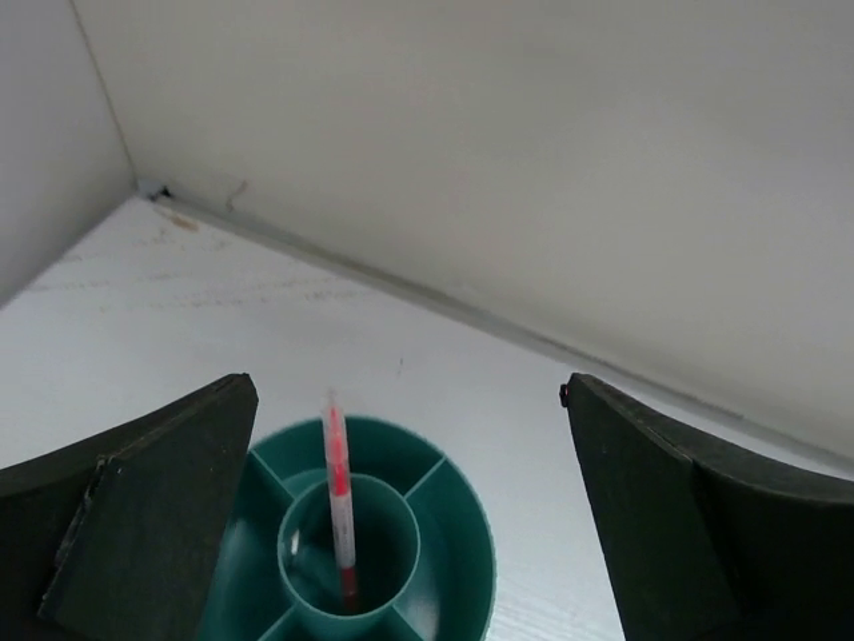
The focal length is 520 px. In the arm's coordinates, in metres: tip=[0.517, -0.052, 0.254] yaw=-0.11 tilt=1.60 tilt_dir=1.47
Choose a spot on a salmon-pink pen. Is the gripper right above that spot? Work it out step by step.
Salmon-pink pen: pixel (334, 417)
Where the gripper would land: (357, 544)
Gap right in the picture ≈ -0.020 m
Gap up in the picture ≈ 0.032 m
Picture right, in the arm's axes = (cos(yaw), sin(yaw)) = (cos(-0.11), sin(-0.11)) = (0.994, -0.110)
Picture up, in the arm's axes = (-sin(yaw), cos(yaw)) = (0.110, 0.994)
Move = gap right * picture right + gap up * picture up = -0.020 * (0.994, -0.110) + 0.032 * (0.110, 0.994) = (-0.016, 0.034) m
Target = tip + move = (0.517, -0.052) + (-0.016, 0.034) = (0.501, -0.018) m
Length of the move = sqrt((-0.016)^2 + 0.034^2) = 0.038 m
Lined up (within 0.02 m)? 0.038 >= 0.02, so no
